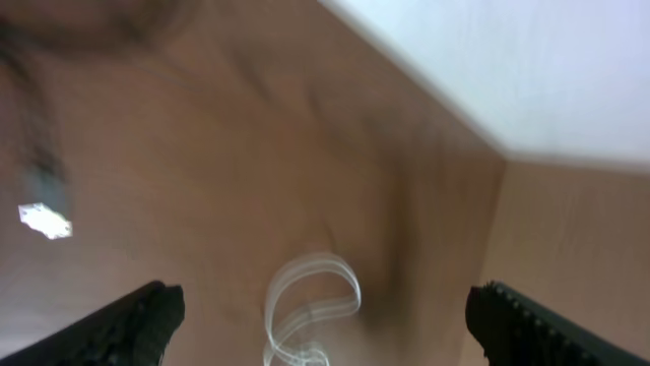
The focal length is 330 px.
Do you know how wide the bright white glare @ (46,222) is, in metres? Something like 0.015 metres.
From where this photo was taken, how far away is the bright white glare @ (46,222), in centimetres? About 21.4 centimetres from the camera.
